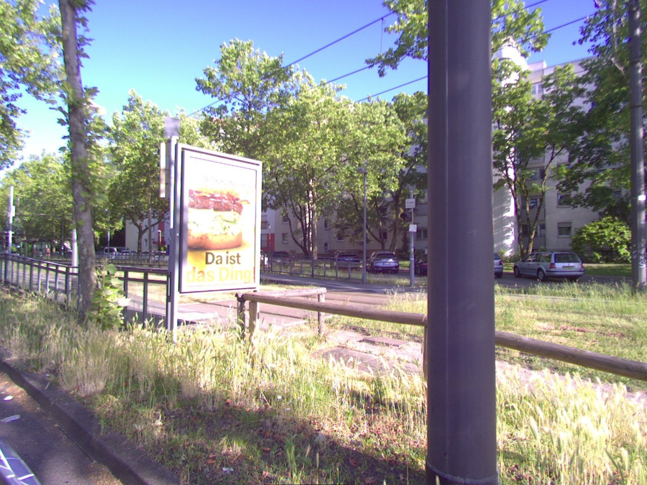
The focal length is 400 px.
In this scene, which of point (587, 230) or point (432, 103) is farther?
point (587, 230)

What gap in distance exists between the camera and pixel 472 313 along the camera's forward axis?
8094 mm

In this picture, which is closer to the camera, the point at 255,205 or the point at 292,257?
the point at 255,205

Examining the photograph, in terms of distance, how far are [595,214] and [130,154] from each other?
129 ft

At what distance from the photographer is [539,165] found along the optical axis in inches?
1587

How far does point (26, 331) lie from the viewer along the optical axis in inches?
257

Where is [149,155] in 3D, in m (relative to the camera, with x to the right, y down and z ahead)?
(-12.15, -5.90, 27.86)

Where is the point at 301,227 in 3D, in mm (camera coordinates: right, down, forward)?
(-2913, -1890, 51352)

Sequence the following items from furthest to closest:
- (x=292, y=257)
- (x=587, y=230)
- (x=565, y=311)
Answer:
(x=587, y=230) > (x=292, y=257) > (x=565, y=311)

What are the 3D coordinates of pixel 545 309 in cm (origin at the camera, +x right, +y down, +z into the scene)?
(507, 150, 938)

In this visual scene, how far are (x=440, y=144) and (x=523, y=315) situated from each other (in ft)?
21.9

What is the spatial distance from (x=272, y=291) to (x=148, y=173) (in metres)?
29.1

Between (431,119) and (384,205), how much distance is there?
4411cm

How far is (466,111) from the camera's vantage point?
1.96 m

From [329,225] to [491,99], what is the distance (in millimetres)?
46544

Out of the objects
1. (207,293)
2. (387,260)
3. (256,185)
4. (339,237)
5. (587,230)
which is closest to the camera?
(207,293)

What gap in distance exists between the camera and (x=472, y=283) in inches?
560

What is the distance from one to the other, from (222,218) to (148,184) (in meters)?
31.1

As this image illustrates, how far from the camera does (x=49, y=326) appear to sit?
6.85 m

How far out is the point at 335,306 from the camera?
10.1m

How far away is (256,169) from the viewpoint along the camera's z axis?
6.25 m

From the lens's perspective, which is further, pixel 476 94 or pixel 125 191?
pixel 125 191

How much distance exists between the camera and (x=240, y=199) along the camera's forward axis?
6028 mm
